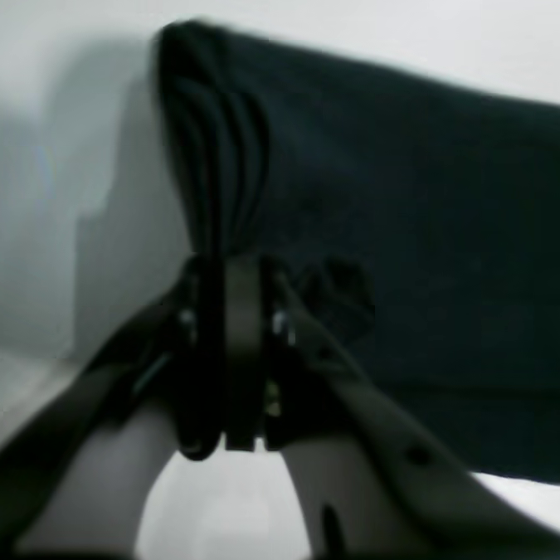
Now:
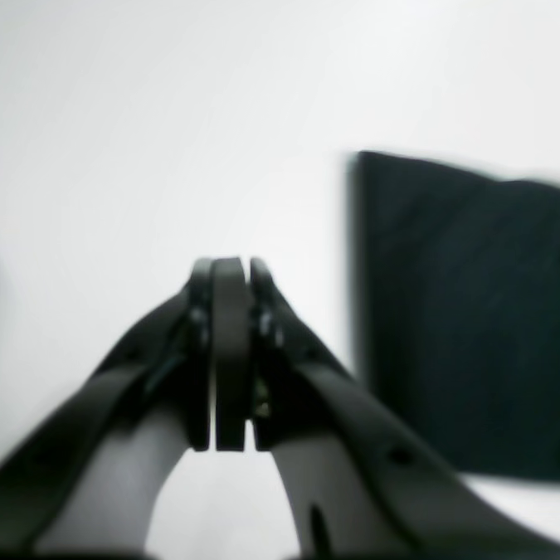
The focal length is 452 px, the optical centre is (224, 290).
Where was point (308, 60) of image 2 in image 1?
[506, 11]
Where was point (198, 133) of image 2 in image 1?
hidden
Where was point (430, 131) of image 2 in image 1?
out of view
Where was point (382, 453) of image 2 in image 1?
on the gripper
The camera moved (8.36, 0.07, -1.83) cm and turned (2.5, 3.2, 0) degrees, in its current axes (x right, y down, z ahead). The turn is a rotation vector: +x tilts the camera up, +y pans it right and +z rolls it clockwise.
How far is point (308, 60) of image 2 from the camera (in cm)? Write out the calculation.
Match in image 1: (506, 11)
Lens distortion: small
With the camera's turn undone = (506, 11) rotated by (-2.5, -3.2, 0) degrees = (466, 46)
Parallax in x = 466 - 308 = 158 px
Pixels from centre = 466 - 224 = 242 px
Depth = (focal length × move right - pixels from centre × move ahead) / parallax = (452 × 8.36 - 242 × (-1.83)) / 158 = (3778.72 - (-442.86)) / 158 = 4221.58 / 158 = 26.7 cm
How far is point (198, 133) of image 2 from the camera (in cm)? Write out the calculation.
Match in image 1: hidden, so can't triangulate
Depth by eye ≈ 24.3 cm
